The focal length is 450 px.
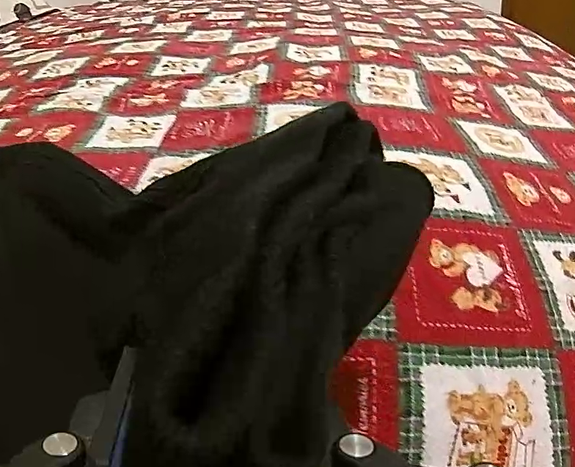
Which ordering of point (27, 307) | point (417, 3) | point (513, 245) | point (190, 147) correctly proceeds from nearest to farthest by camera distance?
point (27, 307) < point (513, 245) < point (190, 147) < point (417, 3)

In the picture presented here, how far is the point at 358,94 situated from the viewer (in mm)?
483

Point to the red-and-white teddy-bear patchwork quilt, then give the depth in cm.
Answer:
[565,193], 33.0 cm

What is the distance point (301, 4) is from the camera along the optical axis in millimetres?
1094

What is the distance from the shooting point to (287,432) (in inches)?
3.14

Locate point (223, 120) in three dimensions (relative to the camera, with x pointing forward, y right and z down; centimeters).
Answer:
(43.1, -6.1, -11.1)

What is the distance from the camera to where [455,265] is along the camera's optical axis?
10.13 inches

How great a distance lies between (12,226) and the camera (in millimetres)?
168

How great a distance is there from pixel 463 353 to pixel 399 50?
1.835 feet

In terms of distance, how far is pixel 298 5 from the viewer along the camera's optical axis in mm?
1106

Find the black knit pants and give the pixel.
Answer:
(257, 281)

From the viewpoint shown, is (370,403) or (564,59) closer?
(370,403)

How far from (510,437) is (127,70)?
62.1 cm

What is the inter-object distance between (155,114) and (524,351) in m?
0.40

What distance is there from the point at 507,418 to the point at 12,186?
0.26 m

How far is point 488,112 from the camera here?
468 millimetres

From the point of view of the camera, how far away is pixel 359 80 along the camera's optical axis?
51.3 centimetres

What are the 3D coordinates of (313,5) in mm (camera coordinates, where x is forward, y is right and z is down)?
(1090, 90, -600)
